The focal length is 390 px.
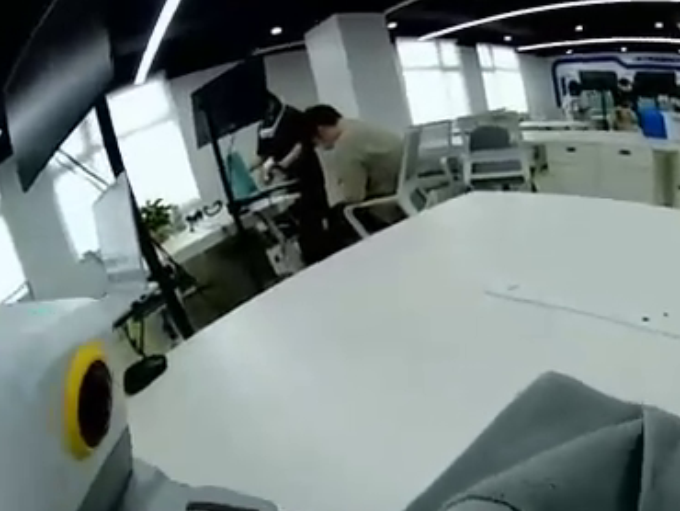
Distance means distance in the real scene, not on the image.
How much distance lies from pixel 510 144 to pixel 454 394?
247.5cm

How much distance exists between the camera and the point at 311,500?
0.28m

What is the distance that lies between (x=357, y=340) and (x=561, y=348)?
26.4 cm

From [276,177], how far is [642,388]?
239.9cm

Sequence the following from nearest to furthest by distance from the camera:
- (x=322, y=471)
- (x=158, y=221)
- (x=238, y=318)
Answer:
(x=322, y=471)
(x=238, y=318)
(x=158, y=221)

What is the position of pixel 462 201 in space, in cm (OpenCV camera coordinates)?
(35.1, -16.8, 110.1)

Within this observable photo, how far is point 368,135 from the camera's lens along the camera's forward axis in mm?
1921

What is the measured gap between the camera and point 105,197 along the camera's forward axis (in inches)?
31.49

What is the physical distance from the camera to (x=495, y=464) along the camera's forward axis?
0.818 feet

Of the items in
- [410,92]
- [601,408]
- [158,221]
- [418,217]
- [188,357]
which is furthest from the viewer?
[410,92]

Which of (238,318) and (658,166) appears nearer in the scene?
(238,318)

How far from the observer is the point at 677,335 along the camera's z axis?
310mm

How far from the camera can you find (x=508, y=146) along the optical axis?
242.6cm

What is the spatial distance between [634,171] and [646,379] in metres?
2.27

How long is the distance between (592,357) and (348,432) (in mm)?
269

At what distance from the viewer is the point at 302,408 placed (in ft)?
1.33

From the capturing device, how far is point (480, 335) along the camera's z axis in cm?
43.8

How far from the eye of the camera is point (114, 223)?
769mm

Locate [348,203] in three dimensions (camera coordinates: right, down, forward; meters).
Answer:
(0.036, -0.266, 1.967)

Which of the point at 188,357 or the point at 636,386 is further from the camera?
the point at 188,357

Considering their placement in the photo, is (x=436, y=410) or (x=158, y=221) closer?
(x=436, y=410)

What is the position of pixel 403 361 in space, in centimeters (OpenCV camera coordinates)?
(7.3, 12.3, 43.6)

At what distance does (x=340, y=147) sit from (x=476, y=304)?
4.974 ft
